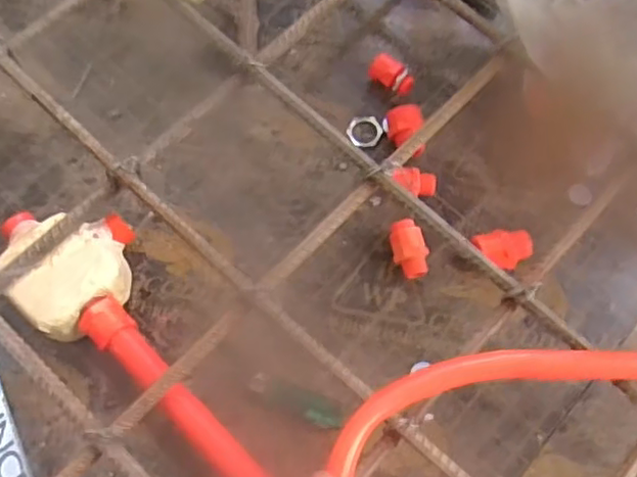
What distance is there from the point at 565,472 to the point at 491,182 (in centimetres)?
26.4

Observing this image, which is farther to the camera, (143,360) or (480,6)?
(480,6)

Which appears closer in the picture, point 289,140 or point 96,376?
point 96,376

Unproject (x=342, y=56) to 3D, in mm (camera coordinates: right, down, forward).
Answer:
(24, -182, 666)

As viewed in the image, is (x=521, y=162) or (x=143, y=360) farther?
(x=521, y=162)

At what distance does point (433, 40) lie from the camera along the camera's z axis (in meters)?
0.672

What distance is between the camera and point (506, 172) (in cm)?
63.6

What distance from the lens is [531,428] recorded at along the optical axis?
54.2 cm

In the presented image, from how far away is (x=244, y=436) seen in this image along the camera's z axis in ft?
1.824

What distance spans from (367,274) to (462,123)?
0.581 ft

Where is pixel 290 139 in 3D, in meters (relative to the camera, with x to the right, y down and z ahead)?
(-0.026, -0.094, 0.638)

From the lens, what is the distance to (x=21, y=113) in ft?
2.149

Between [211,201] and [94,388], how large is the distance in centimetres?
19.0

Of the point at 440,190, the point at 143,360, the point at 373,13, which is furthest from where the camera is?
the point at 373,13

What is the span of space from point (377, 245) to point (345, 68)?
19.0 cm

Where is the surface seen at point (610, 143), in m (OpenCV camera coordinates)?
(0.264, -0.086, 0.587)

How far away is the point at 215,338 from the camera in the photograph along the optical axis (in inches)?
20.72

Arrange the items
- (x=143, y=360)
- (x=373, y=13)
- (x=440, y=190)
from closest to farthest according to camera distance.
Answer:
(x=143, y=360) < (x=440, y=190) < (x=373, y=13)

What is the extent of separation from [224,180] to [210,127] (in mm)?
54

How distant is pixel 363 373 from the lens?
566 millimetres

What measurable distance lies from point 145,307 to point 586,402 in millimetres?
383

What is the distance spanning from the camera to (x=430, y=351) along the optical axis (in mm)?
569

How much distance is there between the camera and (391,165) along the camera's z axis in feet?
1.785
